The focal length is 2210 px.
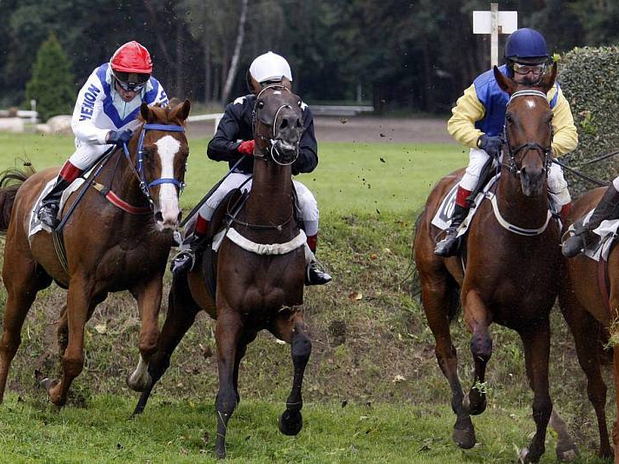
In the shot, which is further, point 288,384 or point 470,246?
point 288,384

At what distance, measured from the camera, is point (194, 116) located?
212 feet

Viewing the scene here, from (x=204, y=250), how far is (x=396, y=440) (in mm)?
2098

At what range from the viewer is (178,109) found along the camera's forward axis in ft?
48.8

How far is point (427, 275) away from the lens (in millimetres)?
17740

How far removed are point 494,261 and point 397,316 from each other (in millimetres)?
8524

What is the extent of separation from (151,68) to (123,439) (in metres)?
2.96

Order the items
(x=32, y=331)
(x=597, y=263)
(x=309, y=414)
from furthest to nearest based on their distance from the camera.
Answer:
1. (x=32, y=331)
2. (x=309, y=414)
3. (x=597, y=263)

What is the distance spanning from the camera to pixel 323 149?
1996 inches

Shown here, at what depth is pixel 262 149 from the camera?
14.3 m

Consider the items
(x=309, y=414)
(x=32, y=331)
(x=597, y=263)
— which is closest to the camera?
(x=597, y=263)

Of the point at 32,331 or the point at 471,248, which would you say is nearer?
the point at 471,248

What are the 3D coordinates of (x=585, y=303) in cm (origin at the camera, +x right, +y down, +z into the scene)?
(190, 49, 1522)

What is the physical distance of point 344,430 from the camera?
17.1 metres

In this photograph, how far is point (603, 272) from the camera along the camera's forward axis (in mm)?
14160

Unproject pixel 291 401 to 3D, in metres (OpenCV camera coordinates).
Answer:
(-0.12, 1.14, 14.83)

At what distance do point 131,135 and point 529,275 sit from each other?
10.2ft

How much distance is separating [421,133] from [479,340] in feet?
169

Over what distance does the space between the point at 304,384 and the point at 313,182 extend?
12.9 meters

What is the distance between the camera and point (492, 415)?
759 inches

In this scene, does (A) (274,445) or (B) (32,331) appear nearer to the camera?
(A) (274,445)

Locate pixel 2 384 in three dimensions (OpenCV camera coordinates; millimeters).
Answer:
(-2465, 1224, 17689)

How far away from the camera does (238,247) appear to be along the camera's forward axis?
1482 cm
